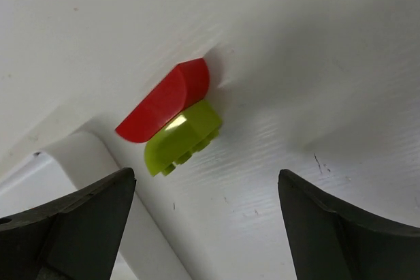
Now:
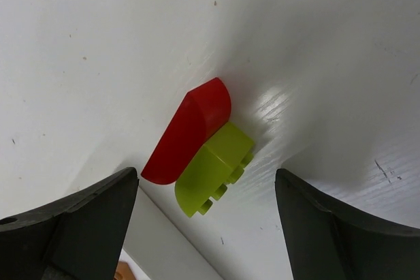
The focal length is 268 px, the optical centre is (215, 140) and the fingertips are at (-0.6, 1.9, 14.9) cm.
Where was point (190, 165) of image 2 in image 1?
[163, 129]
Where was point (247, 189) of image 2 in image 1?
[206, 162]
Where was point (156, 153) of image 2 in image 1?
[134, 114]
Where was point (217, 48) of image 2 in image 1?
[207, 33]
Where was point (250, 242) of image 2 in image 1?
[200, 209]
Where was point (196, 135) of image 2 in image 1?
[174, 104]
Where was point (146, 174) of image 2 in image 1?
[119, 131]
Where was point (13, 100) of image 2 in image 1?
out of view
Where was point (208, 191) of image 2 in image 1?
[174, 155]
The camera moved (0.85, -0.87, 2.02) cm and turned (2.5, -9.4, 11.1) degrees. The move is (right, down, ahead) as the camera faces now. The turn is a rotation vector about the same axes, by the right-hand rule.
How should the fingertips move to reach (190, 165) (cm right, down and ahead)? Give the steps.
Same point in image 1: (163, 129)
Lens distortion: small
Without the rotation = (163, 129) rotated by (-2.5, 9.4, -11.1) degrees = (207, 147)
Disparity in y = 147 - 165 = -18 px
Pixels from centre = 147 - 140 = 7 px
Depth = (focal length * move down - pixels from centre * move ahead) / disparity = (268 * (-0.87) - 7 * 2.02) / (-18) = (-233.16 - 14.14) / (-18) = -247.3 / (-18) = 13.7 cm
Right of the camera = (x - centre x) * depth / focal length = (190 - 215) * 13.7 / 268 = -1.3 cm
Down from the camera = (y - centre y) * depth / focal length = (165 - 140) * 13.7 / 268 = 1.3 cm
From the fingertips = (right, down, depth) - fingertips = (-1.3, 1.3, 13.7) - (-0.6, 1.9, 14.9) = (-0.7, -0.6, -1.2) cm
Between the fingers? maybe
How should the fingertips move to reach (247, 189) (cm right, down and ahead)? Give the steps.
Same point in image 1: (206, 162)
Lens distortion: small
Without the rotation = (206, 162) rotated by (-2.5, 9.4, -11.1) degrees = (256, 171)
Disparity in y = 171 - 189 = -18 px
Pixels from centre = 171 - 140 = 31 px
Depth = (focal length * move down - pixels from centre * move ahead) / disparity = (268 * (-0.87) - 31 * 2.02) / (-18) = (-233.16 - 62.62) / (-18) = -295.78 / (-18) = 16.4 cm
Right of the camera = (x - centre x) * depth / focal length = (247 - 215) * 16.4 / 268 = 2.0 cm
Down from the camera = (y - centre y) * depth / focal length = (189 - 140) * 16.4 / 268 = 3.0 cm
From the fingertips = (right, down, depth) - fingertips = (2.0, 3.0, 16.4) - (-0.6, 1.9, 14.9) = (2.6, 1.1, 1.5) cm
Between the fingers? no
